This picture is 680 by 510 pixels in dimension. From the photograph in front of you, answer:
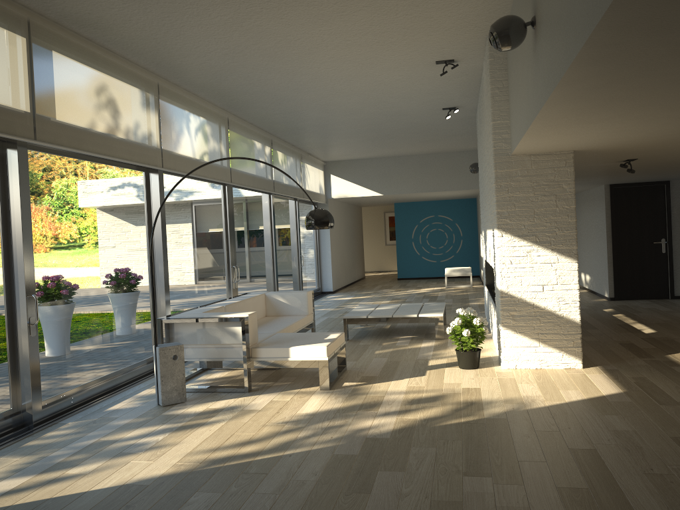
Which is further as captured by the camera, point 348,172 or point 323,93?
point 348,172

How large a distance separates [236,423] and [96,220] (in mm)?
2318

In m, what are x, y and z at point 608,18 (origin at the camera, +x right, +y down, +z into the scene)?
(0.89, -0.75, 1.94)

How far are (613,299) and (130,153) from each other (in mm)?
8047

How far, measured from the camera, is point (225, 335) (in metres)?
5.12

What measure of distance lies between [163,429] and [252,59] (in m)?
3.51

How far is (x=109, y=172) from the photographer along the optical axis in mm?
5460

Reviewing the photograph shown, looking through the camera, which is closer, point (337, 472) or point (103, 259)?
point (337, 472)

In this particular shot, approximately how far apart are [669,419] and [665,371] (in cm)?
139

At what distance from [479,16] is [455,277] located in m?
12.0

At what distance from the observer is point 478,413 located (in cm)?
413

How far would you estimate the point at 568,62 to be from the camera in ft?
8.26

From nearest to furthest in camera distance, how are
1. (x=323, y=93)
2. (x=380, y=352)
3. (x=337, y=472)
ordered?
(x=337, y=472) → (x=380, y=352) → (x=323, y=93)

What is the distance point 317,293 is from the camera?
13.2 metres

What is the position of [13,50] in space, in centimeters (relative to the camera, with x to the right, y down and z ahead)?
(-228, -138, 412)

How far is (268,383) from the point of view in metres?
5.30

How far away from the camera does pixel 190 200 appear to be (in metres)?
6.88

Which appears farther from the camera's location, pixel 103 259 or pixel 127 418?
pixel 103 259

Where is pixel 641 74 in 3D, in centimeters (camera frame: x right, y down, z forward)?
(137, -79, 268)

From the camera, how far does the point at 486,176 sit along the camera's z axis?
21.9 ft

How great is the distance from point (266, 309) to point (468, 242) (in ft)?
33.7

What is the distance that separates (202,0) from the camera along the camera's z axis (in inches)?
168

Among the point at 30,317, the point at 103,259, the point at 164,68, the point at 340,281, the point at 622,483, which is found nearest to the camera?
the point at 622,483
